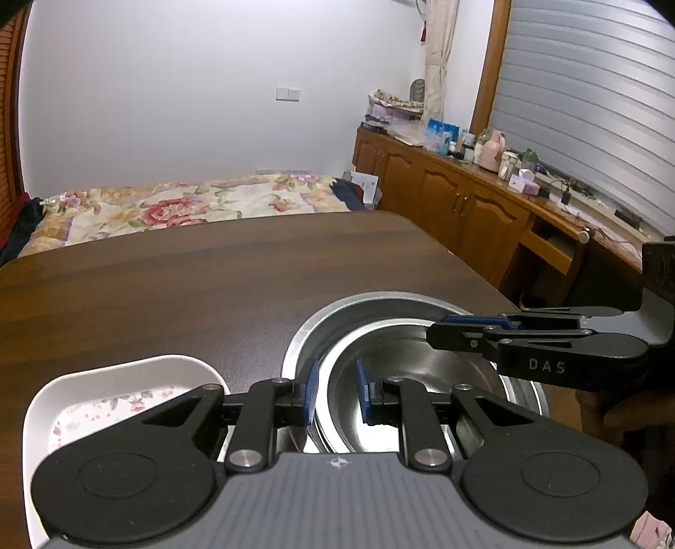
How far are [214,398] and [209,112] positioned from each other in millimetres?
2029

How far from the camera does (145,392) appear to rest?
0.567 ft

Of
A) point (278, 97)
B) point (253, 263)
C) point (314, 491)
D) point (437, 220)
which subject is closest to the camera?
point (314, 491)

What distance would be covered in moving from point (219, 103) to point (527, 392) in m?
2.06

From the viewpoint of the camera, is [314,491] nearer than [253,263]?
Yes

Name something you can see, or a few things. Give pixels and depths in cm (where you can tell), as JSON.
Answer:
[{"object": "floral cover", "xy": [177, 203], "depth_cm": 103.3}, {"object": "white square plate", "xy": [85, 380], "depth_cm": 14.3}, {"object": "smaller steel bowl", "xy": [405, 372]}, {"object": "larger steel bowl", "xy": [321, 334], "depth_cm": 19.0}, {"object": "dark wooden table", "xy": [169, 275], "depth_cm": 28.8}]

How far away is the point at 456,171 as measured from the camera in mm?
1379

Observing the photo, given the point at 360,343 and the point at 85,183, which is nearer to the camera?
the point at 360,343

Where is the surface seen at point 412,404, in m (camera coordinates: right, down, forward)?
(0.020, 0.033, 0.086)

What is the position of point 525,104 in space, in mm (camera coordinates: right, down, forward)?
(1038, -1061, 1309)

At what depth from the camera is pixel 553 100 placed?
3.770 feet

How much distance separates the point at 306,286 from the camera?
1.029 ft

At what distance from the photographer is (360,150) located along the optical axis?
2091 millimetres

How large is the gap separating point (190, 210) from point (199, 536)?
3.756 feet

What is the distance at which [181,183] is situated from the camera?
3.867 ft

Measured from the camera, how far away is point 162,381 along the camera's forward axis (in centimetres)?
17.6

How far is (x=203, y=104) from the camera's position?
1.52 metres

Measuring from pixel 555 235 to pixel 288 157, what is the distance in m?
1.71
